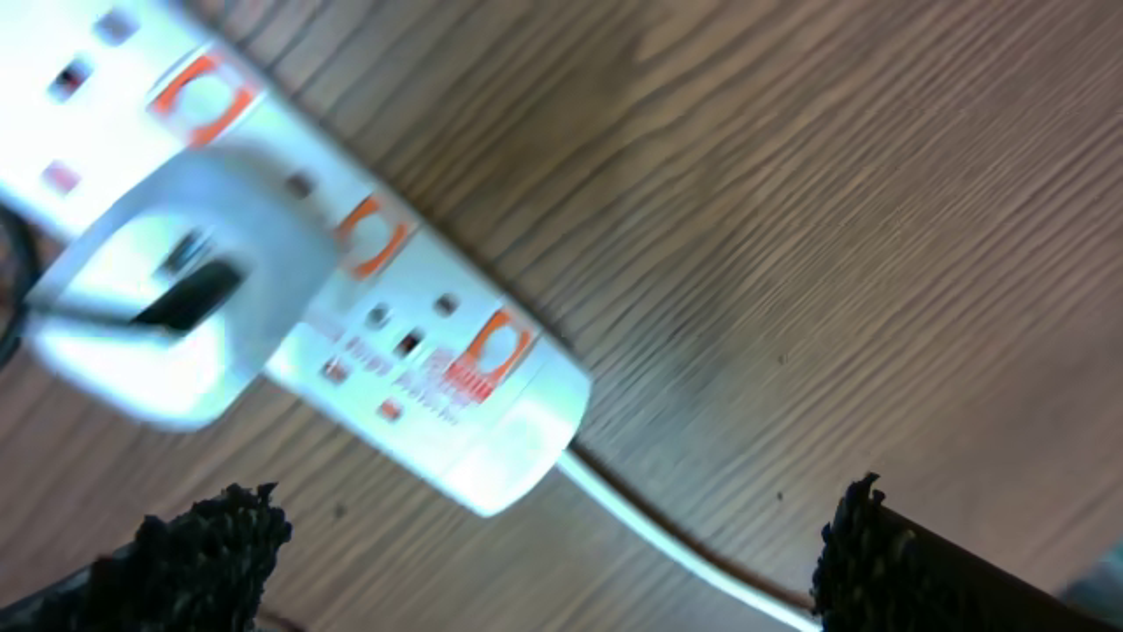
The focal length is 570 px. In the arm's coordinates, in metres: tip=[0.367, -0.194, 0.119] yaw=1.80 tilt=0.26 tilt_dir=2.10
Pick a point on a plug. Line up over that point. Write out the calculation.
Plug: pixel (176, 301)
Where the gripper would land: (482, 318)
Error right in the picture ≈ -0.072 m
Error up in the picture ≈ 0.024 m
Picture right, in the arm's axes = (cos(yaw), sin(yaw)) = (cos(1.80), sin(1.80)) = (-0.227, 0.974)
Picture up, in the arm's axes = (-sin(yaw), cos(yaw)) = (-0.974, -0.227)
Move = error right × picture right + error up × picture up = -0.072 × (-0.227, 0.974) + 0.024 × (-0.974, -0.227) = (-0.007, -0.076) m
Goal = tip + move = (0.367, -0.194) + (-0.007, -0.076) = (0.360, -0.270) m
Distance to move = √((-0.007)² + (-0.076)²) = 0.076 m
Lined up before the move (within 0.02 m)? 0.076 ≥ 0.02, so no
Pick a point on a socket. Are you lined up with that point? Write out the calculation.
Socket: pixel (422, 359)
Where the gripper would land: (482, 318)
Error right in the picture ≈ -0.020 m
Error up in the picture ≈ -0.012 m
Picture right, in the arm's axes = (cos(yaw), sin(yaw)) = (cos(1.80), sin(1.80)) = (-0.227, 0.974)
Picture up, in the arm's axes = (-sin(yaw), cos(yaw)) = (-0.974, -0.227)
Move = error right × picture right + error up × picture up = -0.020 × (-0.227, 0.974) + (-0.012) × (-0.974, -0.227) = (0.016, -0.017) m
Goal = tip + move = (0.367, -0.194) + (0.016, -0.017) = (0.383, -0.211) m
Distance to move = √(0.016² + (-0.017)²) = 0.023 m
Lined up (within 0.02 m)? 0.023 ≥ 0.02, so no
